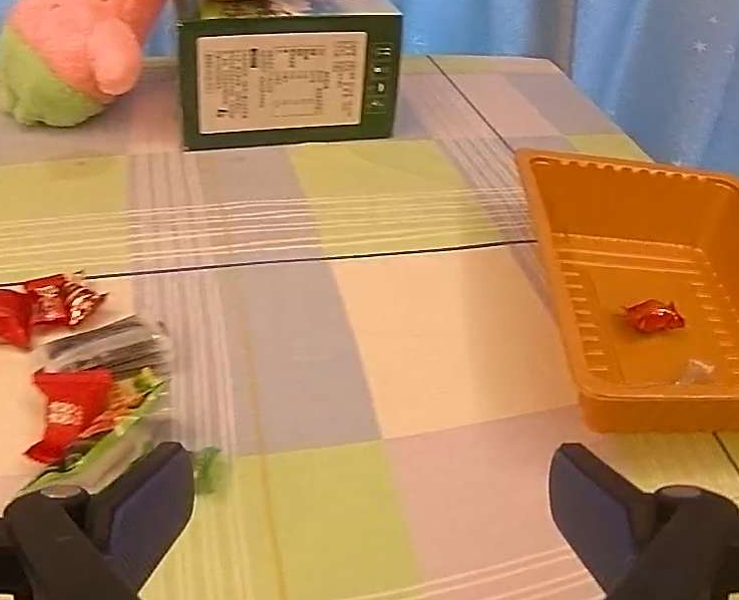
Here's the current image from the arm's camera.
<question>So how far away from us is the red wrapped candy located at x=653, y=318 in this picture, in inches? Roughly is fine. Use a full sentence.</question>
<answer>From the viewpoint of this photo, the red wrapped candy located at x=653, y=318 is 20 in away.</answer>
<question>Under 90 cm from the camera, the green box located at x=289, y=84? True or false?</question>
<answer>True.</answer>
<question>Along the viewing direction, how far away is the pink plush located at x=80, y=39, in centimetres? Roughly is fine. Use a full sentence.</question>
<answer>The distance between the lens and the pink plush located at x=80, y=39 is 63 cm.</answer>
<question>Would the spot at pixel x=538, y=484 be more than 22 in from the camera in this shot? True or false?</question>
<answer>False.</answer>
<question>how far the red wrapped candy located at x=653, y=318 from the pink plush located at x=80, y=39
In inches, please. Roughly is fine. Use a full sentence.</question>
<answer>The distance separating the red wrapped candy located at x=653, y=318 and the pink plush located at x=80, y=39 is roughly 22 in.</answer>
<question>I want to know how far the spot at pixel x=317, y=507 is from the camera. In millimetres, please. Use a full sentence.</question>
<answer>Measured from the camera, the spot at pixel x=317, y=507 is 396 mm away.</answer>
